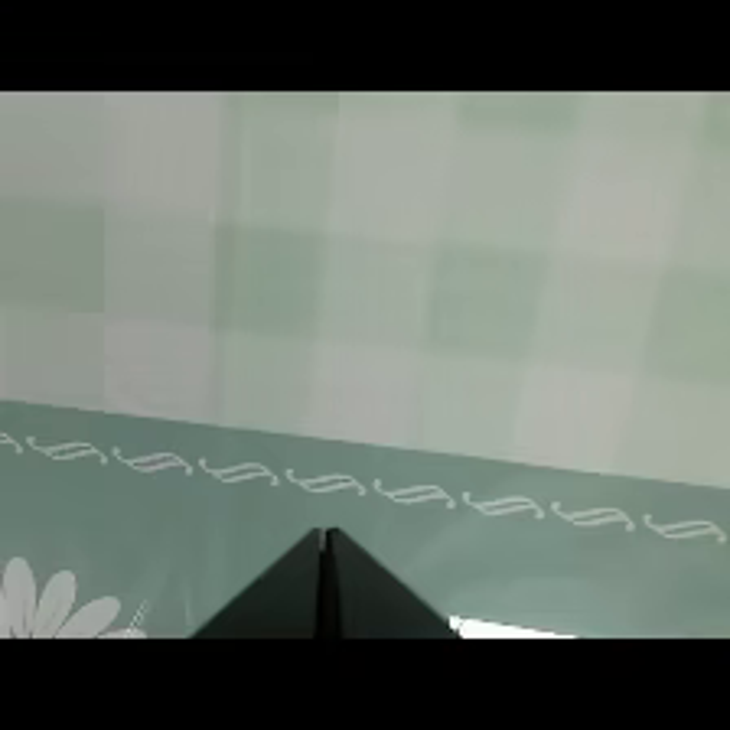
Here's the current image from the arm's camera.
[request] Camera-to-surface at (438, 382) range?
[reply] 29.6 cm
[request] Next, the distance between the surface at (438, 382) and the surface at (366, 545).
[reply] 7.9 cm
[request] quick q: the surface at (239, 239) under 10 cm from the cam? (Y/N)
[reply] N
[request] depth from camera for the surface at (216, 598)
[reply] 33.7 cm
